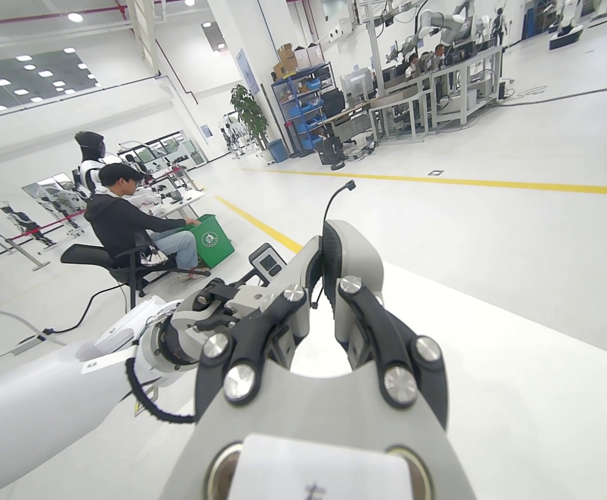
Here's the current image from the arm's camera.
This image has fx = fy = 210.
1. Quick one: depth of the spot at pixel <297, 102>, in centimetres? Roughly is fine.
450 centimetres
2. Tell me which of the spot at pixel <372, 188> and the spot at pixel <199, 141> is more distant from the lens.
the spot at pixel <199, 141>
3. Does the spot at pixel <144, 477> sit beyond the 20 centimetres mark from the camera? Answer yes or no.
yes
